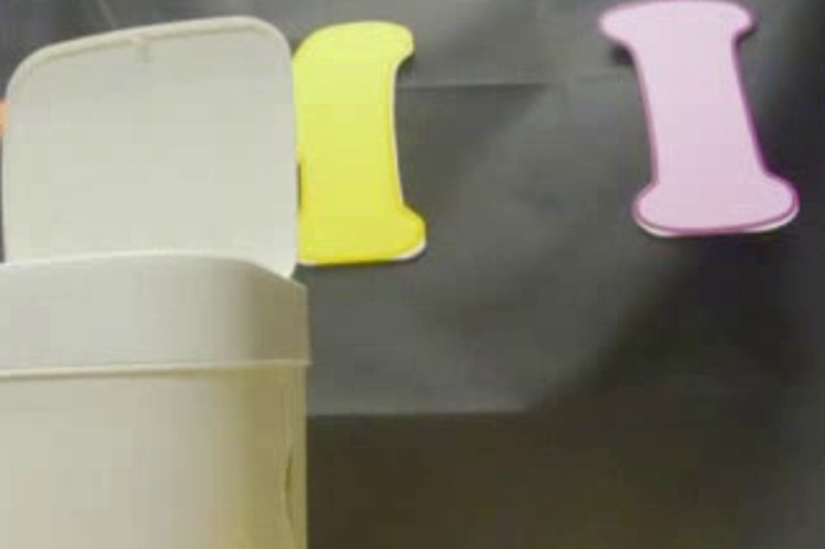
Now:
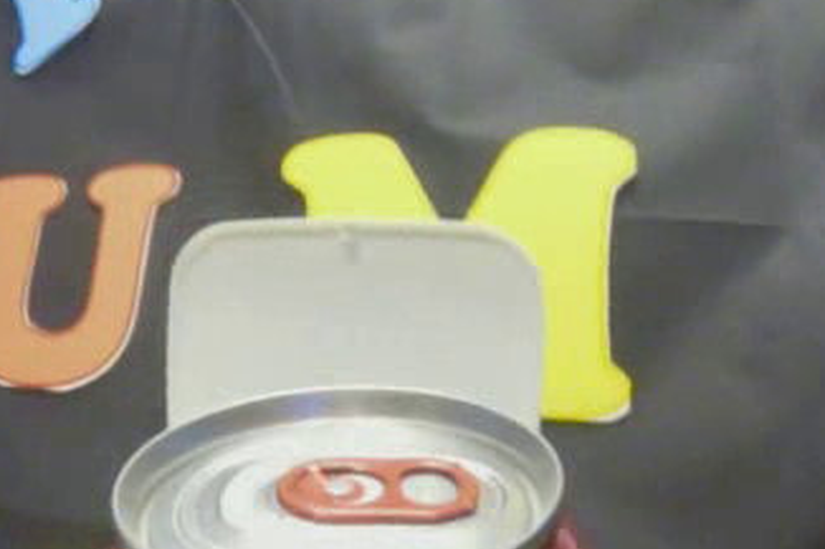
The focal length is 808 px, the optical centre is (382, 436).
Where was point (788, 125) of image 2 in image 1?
[547, 4]
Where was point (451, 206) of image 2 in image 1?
hidden
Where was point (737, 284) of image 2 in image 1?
[509, 132]
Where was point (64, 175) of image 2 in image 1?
out of view
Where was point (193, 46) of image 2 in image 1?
[31, 0]
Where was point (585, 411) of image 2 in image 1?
[386, 251]
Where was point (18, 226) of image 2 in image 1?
out of view
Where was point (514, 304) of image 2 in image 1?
[276, 74]
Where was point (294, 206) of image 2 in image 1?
hidden
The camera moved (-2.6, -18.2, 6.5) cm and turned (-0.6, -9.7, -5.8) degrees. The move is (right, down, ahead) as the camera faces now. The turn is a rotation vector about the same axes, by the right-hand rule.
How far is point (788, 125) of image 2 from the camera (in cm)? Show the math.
Same point in image 1: (547, 4)
Lens distortion: too large to triangulate
Estimated depth ≈ 62.4 cm
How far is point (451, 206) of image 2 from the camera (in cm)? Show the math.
Same point in image 1: hidden, so can't triangulate
Estimated depth ≈ 74.2 cm
